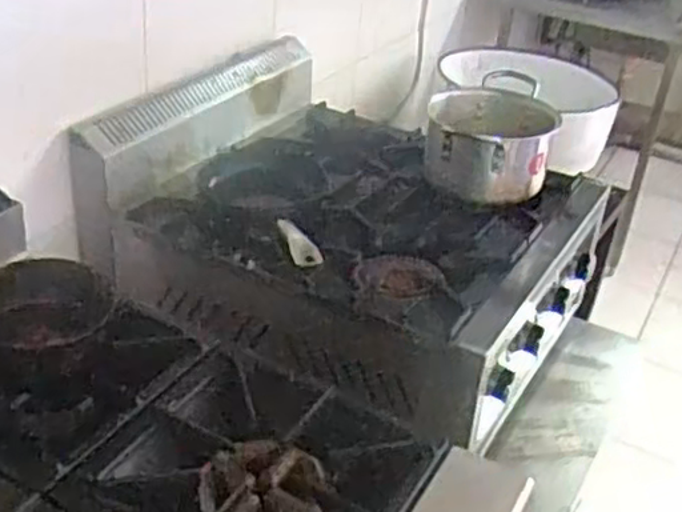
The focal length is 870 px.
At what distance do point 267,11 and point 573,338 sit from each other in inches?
35.01

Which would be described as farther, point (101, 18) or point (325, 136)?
point (325, 136)

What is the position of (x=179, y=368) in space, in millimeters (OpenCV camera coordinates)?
(-185, 129, 998)

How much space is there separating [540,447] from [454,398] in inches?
11.49

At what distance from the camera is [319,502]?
0.91 metres

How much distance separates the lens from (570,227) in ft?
4.76

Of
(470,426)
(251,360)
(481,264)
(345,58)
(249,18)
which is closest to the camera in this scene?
(251,360)

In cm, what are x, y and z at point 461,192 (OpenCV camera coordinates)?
(19.6, -10.3, 142.6)

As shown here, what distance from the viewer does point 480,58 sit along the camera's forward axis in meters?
2.42

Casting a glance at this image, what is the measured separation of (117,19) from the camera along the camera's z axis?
1.38m

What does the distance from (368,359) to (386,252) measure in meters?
0.18

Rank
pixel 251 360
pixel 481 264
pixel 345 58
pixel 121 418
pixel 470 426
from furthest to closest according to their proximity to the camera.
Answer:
pixel 345 58 > pixel 481 264 > pixel 470 426 > pixel 251 360 > pixel 121 418

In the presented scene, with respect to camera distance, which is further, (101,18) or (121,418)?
(101,18)

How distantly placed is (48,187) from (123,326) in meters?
0.44

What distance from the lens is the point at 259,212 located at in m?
1.36

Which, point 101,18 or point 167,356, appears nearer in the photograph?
point 167,356

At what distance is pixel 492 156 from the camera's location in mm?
1382

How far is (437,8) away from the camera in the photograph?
2.44 m

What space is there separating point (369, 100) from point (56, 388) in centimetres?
148.5

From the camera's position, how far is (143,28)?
4.601 ft

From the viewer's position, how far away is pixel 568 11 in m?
2.65

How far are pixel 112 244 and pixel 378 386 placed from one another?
489mm

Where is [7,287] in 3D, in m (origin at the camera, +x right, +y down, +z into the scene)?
(-0.385, 0.036, 1.006)
